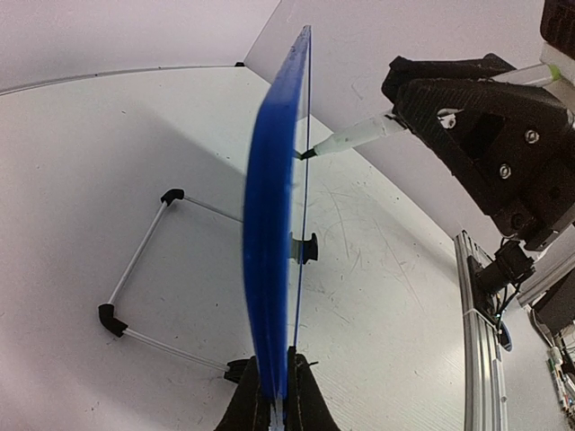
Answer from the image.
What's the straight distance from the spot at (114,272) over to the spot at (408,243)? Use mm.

484 millimetres.

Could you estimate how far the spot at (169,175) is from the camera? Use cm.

32.9 centimetres.

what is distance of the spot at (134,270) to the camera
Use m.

0.229 metres.

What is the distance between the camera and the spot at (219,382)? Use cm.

20.1 centimetres.

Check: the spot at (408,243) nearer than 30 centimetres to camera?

Nope.

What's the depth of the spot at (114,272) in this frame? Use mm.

217 millimetres.

